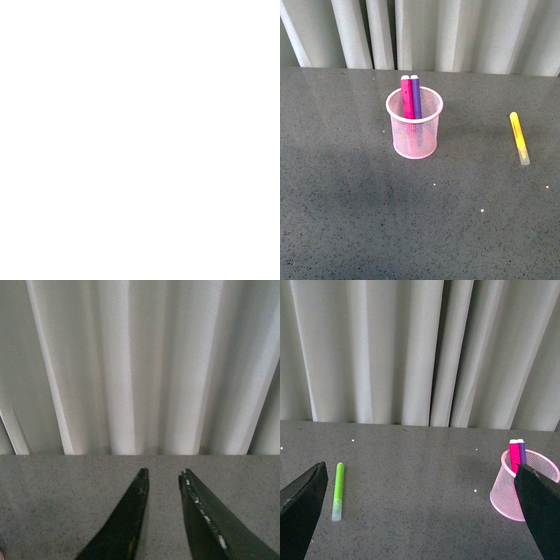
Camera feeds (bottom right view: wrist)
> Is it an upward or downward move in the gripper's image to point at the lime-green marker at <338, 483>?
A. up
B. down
B
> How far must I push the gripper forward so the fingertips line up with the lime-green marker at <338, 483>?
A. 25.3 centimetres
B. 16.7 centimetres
A
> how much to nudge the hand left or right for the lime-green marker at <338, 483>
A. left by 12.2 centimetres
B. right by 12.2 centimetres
A
